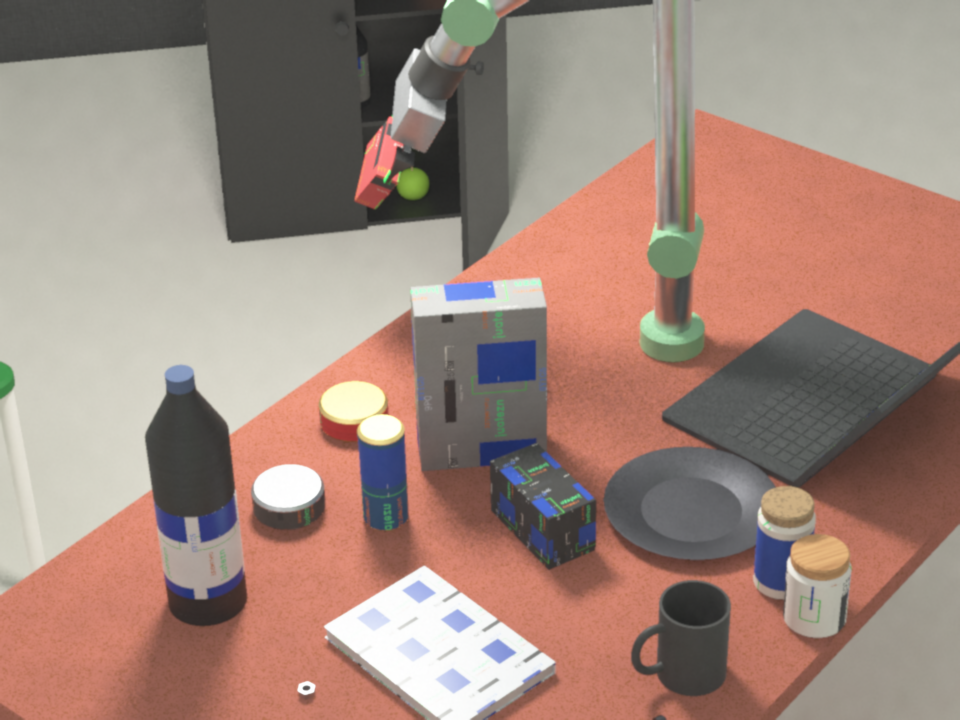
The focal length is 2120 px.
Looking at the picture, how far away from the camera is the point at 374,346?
2.75m

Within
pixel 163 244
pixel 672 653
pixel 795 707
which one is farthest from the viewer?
pixel 163 244

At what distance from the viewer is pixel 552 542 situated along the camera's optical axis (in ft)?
7.77

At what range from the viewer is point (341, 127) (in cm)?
435.1

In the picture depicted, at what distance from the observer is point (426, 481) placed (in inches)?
99.28

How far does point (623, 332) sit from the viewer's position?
9.065 ft

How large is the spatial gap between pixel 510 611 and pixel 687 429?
1.247 ft

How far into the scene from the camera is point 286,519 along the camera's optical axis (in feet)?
8.00

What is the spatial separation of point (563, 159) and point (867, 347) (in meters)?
2.09

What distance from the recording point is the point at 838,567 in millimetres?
2237

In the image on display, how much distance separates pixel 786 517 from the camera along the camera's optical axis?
227.1 cm

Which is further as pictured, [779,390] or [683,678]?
[779,390]

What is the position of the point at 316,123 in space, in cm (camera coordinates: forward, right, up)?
(433.6, -33.4, 48.3)

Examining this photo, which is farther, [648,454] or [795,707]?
[795,707]

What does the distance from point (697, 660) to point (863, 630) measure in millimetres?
1354

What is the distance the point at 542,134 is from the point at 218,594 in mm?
2664

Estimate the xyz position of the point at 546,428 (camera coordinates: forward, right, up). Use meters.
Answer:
(2.518, 0.079, -0.081)
